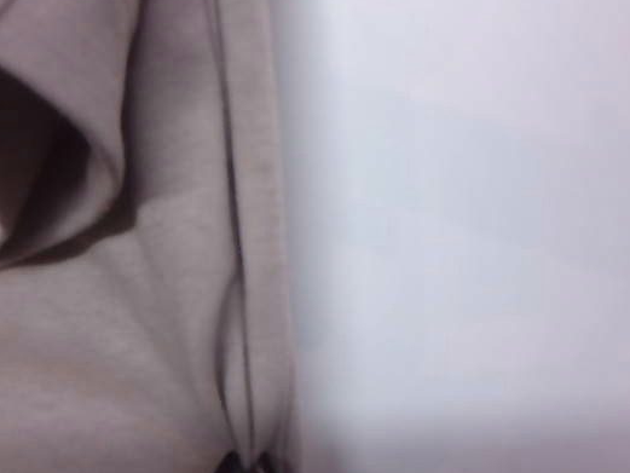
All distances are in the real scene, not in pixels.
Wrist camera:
> How much distance lies between the point at (218,454) and the point at (462,328), point to point?
roughly 6.1 centimeters
> So how far away from us is the point at (149,264) in this picture?
roughly 12.7 centimeters
> Depth estimate for the point at (218,454), please.
roughly 12.3 centimeters
> For this image, determine the depth of the point at (167,342).
roughly 12.6 centimeters
> Judging from the image, how far is the point at (296,274) from the point at (149,264)?
roughly 3.5 centimeters
> Say the depth of the point at (462,328).
roughly 11.4 centimeters
